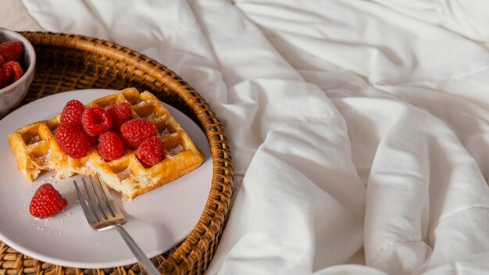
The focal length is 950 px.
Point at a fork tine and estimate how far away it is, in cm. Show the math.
Position in the image: (93, 201)
Endpoints: (82, 177), (101, 219)
Apparent span = √((101 − 82)² + (219 − 177)²) = 46 px
Real span ≈ 3.3 cm
Distance = focal length × real span ÷ apparent span = 950 × 3.3 ÷ 46 = 68.2 cm
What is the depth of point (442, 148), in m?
0.753
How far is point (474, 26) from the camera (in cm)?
86.2
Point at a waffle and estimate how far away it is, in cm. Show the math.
Position in the image: (116, 171)
Endpoints: (13, 151), (198, 149)
Apparent span = √((198 − 13)² + (151 − 149)²) = 185 px
Real span ≈ 13.6 cm
Distance = focal length × real span ÷ apparent span = 950 × 13.6 ÷ 185 = 69.8 cm
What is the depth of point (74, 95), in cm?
77.9
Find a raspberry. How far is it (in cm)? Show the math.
Position in the image: (47, 201)
Endpoints: (29, 210), (60, 195)
Apparent span = √((60 − 29)² + (210 − 195)²) = 34 px
Real span ≈ 2.4 cm
Distance = focal length × real span ÷ apparent span = 950 × 2.4 ÷ 34 = 67.1 cm
